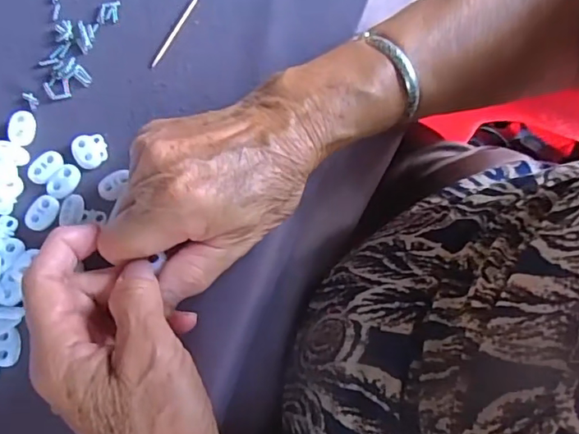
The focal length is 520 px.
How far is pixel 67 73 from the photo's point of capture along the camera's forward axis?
1.136 feet

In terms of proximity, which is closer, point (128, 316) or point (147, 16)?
point (128, 316)

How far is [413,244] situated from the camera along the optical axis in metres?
0.297

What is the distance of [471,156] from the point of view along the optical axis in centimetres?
42.3

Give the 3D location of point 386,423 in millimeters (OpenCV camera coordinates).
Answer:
(48, 102, 247)

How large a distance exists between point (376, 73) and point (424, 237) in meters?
0.093

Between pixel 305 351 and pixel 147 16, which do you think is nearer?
pixel 305 351

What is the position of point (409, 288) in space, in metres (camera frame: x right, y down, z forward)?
(0.063, 0.038, 0.271)

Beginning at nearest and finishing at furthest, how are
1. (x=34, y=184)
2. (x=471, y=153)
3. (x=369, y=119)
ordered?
(x=369, y=119) < (x=34, y=184) < (x=471, y=153)

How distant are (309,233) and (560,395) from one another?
0.198 metres

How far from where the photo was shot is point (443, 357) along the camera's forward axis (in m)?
0.236

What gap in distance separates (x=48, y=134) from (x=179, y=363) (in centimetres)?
19.7

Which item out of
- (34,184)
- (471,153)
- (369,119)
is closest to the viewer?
(369,119)

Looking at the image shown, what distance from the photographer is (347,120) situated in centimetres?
28.1

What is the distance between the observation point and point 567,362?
0.606ft

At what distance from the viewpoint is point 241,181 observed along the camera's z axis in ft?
0.816

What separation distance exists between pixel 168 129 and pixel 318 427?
178mm

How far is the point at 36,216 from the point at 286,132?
15.8cm

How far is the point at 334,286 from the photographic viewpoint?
12.58 inches

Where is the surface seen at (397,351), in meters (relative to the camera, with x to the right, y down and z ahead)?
(0.055, 0.069, 0.259)

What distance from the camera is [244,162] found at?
0.835 feet

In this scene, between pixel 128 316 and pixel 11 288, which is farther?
pixel 11 288
